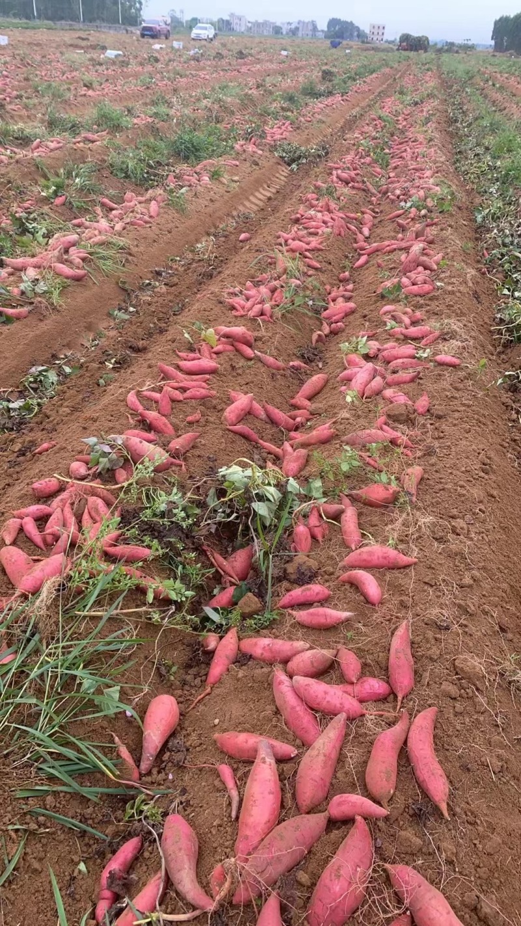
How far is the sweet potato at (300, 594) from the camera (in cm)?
279.1
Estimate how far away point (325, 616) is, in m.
2.645
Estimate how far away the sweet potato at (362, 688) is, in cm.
233.6
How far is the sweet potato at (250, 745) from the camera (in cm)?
219.5
